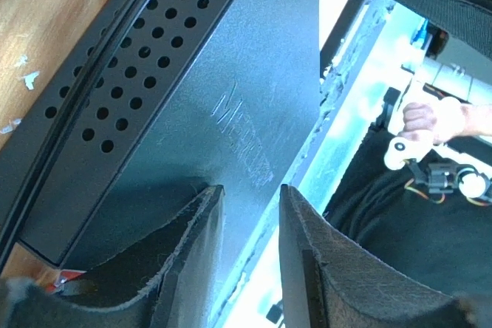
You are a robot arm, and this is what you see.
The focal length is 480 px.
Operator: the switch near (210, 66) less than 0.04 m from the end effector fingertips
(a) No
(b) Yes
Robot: a
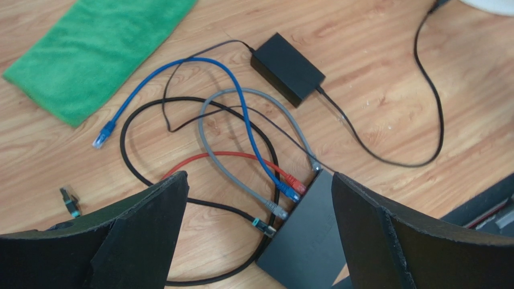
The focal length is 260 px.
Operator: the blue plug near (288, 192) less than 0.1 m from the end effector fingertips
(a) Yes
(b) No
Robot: b
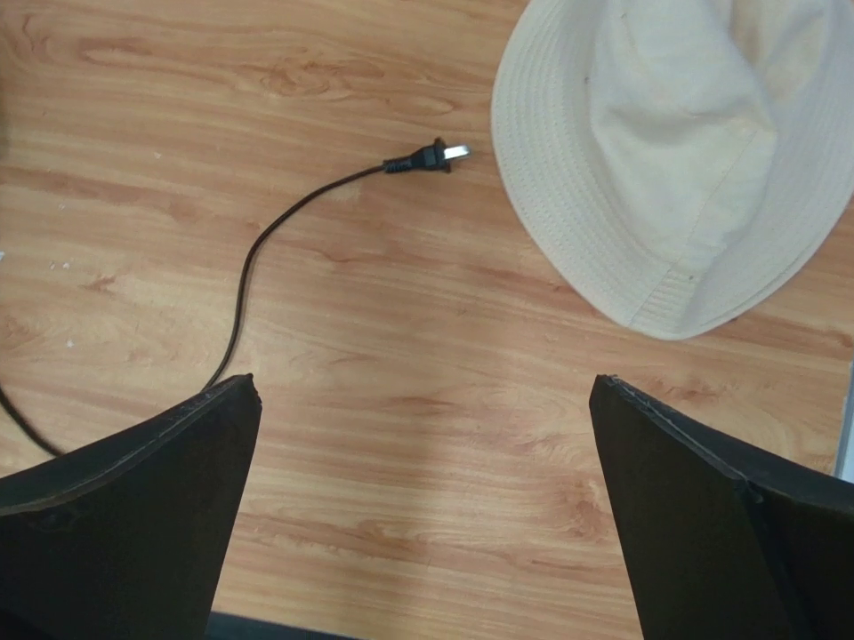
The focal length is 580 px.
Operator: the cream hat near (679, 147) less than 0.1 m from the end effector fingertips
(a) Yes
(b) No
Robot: b
